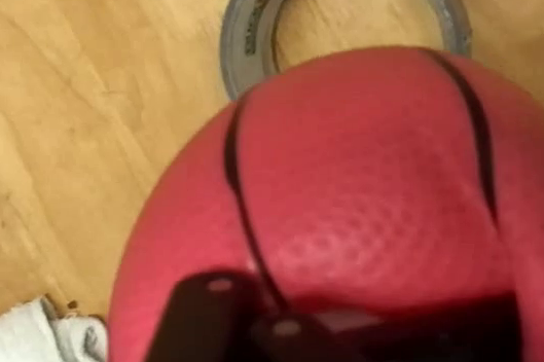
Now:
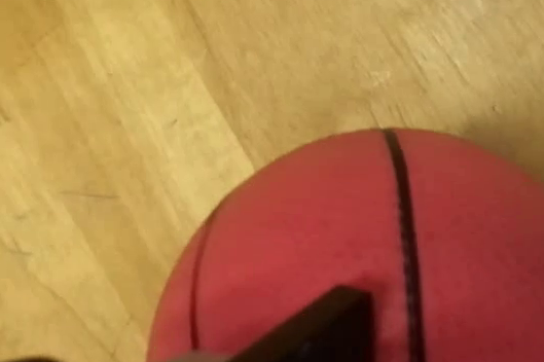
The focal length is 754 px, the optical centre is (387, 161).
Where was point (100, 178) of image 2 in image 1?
out of view
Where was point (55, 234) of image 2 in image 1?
out of view
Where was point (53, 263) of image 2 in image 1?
out of view
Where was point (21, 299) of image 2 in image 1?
out of view
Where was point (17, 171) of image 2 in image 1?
out of view
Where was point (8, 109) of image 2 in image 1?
out of view
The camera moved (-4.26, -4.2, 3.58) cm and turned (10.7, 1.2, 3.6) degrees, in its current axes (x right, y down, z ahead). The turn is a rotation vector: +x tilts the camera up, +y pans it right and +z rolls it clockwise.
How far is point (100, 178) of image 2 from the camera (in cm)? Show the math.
Same point in image 1: out of view, so can't triangulate
Depth by eye ≈ 30.6 cm
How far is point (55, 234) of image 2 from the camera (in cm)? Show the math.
Same point in image 1: out of view, so can't triangulate
Depth by eye ≈ 31.0 cm
